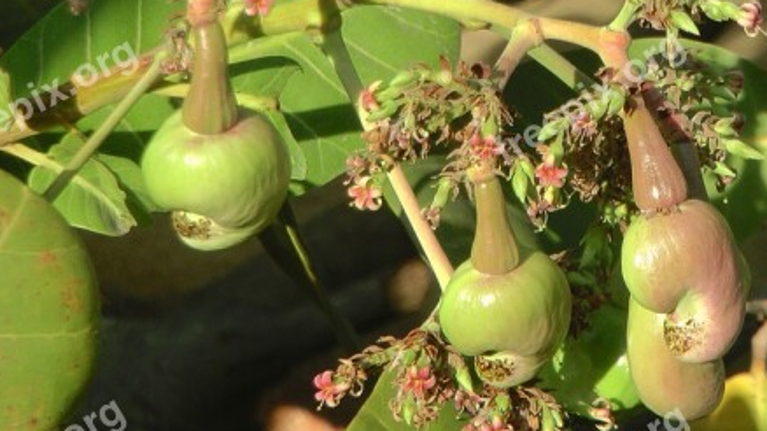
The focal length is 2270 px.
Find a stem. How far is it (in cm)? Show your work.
Position in the image: (396, 172)
Endpoints: (330, 18), (445, 284)
Size in the image = √((445 − 330)² + (284 − 18)²) = 290 px
True size ≈ 8.0 cm
Depth = focal length × true size ÷ size in the image = 2270 × 8.0 ÷ 290 = 62.6 cm
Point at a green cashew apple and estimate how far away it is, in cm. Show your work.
Position in the image: (680, 251)
Endpoints: (634, 107), (715, 358)
Size in the image = √((715 − 634)² + (358 − 107)²) = 264 px
True size ≈ 6.8 cm
Depth = focal length × true size ÷ size in the image = 2270 × 6.8 ÷ 264 = 58.5 cm
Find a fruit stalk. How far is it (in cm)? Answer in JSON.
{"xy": [207, 56], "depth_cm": 59.0}
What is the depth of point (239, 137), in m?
0.600
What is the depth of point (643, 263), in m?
0.582
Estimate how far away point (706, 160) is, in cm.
62.5
